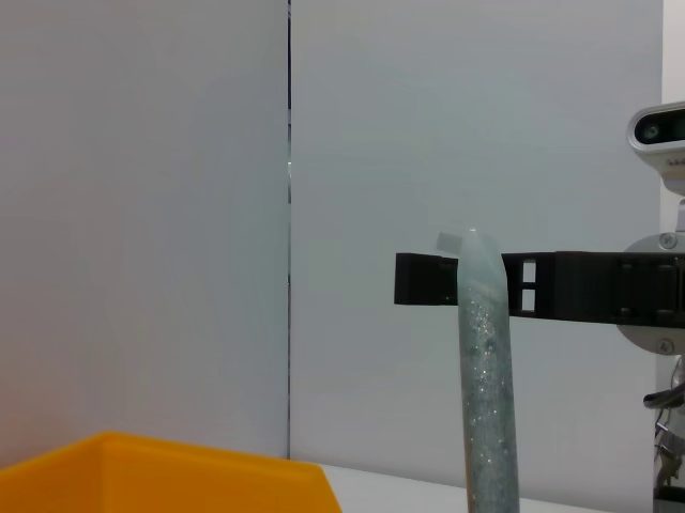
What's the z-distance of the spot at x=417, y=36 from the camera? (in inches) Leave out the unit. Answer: 28.5
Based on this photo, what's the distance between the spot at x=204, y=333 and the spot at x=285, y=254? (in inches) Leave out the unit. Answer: 6.9
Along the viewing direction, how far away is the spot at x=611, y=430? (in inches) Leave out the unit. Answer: 26.0
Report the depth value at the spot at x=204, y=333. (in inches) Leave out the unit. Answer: 25.7
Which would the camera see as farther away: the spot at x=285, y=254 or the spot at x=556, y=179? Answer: spot at x=285, y=254
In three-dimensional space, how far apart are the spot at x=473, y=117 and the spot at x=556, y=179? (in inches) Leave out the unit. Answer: 4.3
